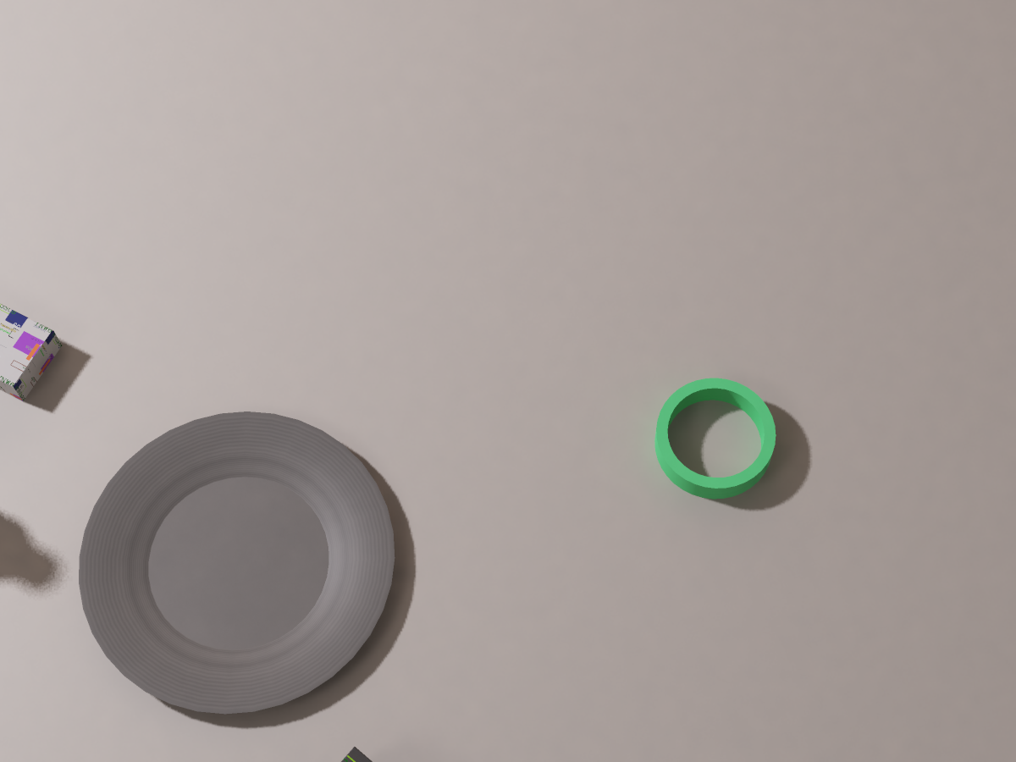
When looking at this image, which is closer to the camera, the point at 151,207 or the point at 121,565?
the point at 121,565

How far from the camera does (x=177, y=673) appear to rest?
1.39 metres

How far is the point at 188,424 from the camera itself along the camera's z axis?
146.7 centimetres

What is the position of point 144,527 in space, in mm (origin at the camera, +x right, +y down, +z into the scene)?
(-285, 115, 1440)

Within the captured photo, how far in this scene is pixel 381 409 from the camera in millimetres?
1485

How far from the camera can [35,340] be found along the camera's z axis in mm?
1483

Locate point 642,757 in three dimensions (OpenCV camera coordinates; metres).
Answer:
(0.100, 0.280, 1.367)

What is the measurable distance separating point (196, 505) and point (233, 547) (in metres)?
0.05

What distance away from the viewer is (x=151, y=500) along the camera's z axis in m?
1.45

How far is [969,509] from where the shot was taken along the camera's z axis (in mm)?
1440

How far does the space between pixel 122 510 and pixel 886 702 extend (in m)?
0.61

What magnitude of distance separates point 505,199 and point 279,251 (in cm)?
19.5

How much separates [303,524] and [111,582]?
0.15 m

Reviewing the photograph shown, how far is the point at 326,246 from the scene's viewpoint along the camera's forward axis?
1.55 meters

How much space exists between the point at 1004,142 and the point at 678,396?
380mm

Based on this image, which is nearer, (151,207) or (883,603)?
(883,603)

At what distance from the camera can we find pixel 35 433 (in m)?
1.48

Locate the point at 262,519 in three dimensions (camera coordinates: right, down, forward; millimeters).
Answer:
(-193, 109, 1445)

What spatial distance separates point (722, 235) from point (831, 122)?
0.15 meters

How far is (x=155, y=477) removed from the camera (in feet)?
4.77
